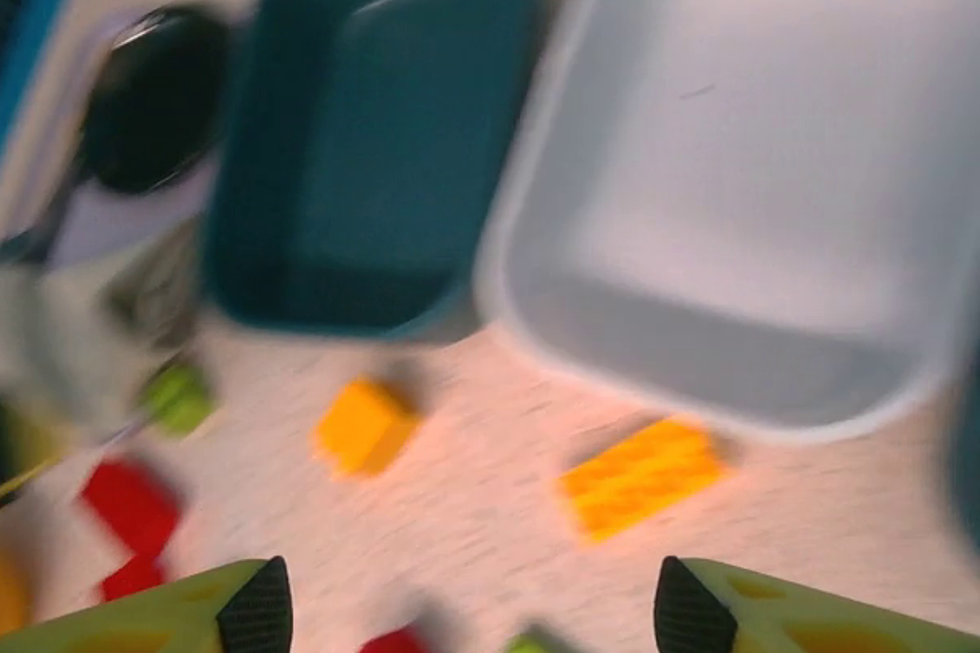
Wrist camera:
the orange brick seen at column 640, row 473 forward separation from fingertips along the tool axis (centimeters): 14
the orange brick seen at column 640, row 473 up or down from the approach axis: down
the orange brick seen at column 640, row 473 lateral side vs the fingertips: right
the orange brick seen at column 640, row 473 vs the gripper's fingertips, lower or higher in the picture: higher
